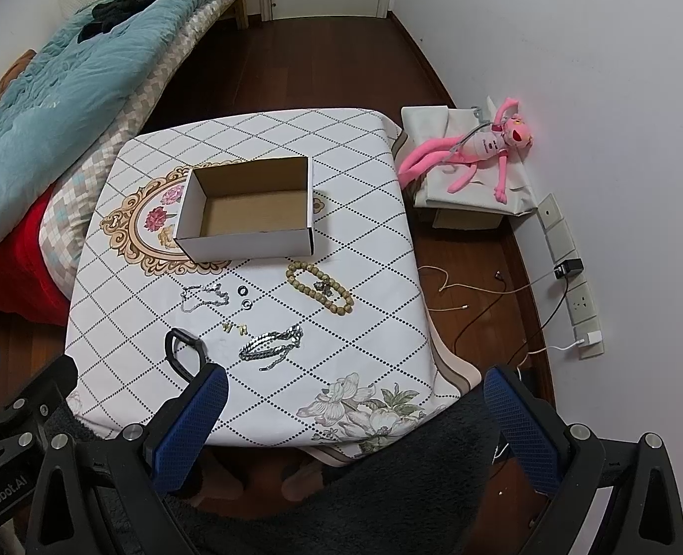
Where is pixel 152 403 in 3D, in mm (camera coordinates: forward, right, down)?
(328, -255, 167)

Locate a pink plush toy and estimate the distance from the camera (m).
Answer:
[477,150], 0.783 m

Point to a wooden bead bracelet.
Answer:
(319, 288)

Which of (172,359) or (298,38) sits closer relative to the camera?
(172,359)

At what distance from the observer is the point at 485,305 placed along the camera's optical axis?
85.8cm

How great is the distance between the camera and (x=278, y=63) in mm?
1348

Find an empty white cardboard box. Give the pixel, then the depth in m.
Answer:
(239, 241), 0.360 m

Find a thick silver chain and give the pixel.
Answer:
(272, 344)

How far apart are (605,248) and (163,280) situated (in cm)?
85.7

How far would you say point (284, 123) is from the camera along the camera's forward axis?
52.1cm

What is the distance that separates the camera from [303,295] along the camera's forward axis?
39.6 cm

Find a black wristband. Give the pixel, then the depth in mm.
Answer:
(186, 346), 361 mm

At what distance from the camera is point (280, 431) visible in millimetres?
329

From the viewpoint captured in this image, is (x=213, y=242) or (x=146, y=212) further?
(x=146, y=212)

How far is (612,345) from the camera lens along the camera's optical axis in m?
0.475

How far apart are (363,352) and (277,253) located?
0.171 m

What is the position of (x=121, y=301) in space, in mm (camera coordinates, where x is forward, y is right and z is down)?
(378, -335, 36)

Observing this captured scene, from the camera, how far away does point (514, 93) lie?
2.313 feet

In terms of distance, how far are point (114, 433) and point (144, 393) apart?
3.77 inches

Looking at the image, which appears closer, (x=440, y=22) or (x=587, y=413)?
(x=587, y=413)

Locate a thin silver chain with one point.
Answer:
(205, 296)

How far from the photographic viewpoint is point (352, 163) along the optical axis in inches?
19.11

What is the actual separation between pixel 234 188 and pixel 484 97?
957 millimetres
